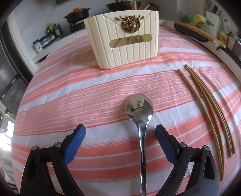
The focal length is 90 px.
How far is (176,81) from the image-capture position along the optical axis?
15.7cm

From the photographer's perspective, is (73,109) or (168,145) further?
(73,109)

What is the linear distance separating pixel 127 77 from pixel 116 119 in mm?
89

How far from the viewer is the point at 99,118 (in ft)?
0.45

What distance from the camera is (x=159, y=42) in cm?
26.5

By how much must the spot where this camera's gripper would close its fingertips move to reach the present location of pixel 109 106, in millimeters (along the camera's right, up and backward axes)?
(-15, 24, -16)

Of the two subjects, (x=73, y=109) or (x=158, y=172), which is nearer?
(x=158, y=172)

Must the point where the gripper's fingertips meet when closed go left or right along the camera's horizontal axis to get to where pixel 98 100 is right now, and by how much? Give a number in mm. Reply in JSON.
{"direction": "left", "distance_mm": 35}

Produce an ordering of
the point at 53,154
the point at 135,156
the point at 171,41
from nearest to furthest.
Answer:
1. the point at 53,154
2. the point at 135,156
3. the point at 171,41

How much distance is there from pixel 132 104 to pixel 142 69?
3.87 inches

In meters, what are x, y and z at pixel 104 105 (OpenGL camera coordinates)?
(-0.025, -0.009, -0.150)

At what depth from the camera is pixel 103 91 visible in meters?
0.17

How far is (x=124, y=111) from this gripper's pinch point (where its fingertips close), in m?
0.02

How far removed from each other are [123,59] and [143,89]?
8.6 cm

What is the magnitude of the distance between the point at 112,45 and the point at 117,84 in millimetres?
80

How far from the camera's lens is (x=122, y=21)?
4.92 inches

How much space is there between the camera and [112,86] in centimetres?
17.0

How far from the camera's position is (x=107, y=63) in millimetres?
191

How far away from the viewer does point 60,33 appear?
2.197 feet

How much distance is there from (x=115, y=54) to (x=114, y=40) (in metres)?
0.03

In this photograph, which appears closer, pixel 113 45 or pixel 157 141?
pixel 157 141

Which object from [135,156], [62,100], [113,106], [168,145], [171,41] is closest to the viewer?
[168,145]

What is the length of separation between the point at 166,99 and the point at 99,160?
136mm

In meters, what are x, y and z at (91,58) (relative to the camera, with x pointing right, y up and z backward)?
(-0.084, 0.123, -0.250)

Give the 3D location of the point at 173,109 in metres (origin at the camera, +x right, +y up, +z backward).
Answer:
(0.084, -0.014, -0.127)

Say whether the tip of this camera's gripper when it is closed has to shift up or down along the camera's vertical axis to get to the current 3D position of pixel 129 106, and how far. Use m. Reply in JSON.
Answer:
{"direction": "up", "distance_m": 0.025}

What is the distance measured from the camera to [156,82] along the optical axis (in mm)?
162
